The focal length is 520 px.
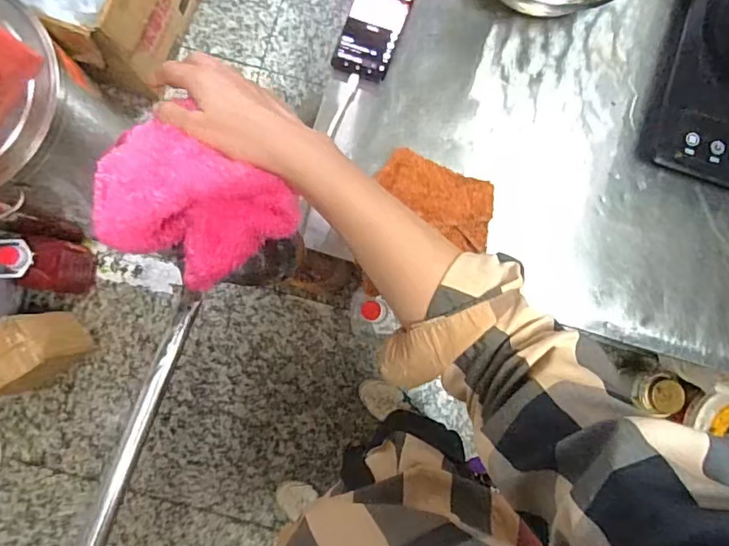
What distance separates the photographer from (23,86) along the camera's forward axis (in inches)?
39.96

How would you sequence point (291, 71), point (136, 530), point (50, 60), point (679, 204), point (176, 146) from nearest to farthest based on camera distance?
point (176, 146)
point (679, 204)
point (50, 60)
point (136, 530)
point (291, 71)

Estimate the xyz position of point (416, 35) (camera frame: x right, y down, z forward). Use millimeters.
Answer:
(70, -312, 682)

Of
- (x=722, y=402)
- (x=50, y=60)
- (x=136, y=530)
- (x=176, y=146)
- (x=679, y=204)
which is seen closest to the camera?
(x=176, y=146)

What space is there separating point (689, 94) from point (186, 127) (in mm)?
596

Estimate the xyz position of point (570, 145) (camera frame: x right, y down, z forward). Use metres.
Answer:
(0.271, -0.168, 0.663)

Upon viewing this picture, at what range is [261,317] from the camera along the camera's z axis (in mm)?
1414

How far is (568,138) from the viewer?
66.4 centimetres

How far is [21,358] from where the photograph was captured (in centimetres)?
115.7

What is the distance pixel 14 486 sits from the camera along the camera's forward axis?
4.493 feet

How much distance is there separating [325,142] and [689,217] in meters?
0.518

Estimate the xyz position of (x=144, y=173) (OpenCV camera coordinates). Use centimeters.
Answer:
(-15.1, -6.9, 37.4)

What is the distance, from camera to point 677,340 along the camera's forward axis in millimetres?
628

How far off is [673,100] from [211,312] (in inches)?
45.72

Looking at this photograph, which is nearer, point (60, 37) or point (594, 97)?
point (594, 97)

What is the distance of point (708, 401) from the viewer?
45.90 inches

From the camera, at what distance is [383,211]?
1.256 feet

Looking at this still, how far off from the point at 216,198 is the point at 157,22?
119.5 cm

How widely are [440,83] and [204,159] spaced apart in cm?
40.0

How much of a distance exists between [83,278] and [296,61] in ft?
2.727

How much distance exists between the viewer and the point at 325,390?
1387 millimetres

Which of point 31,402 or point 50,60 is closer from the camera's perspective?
point 50,60

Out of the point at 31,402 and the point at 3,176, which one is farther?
the point at 31,402
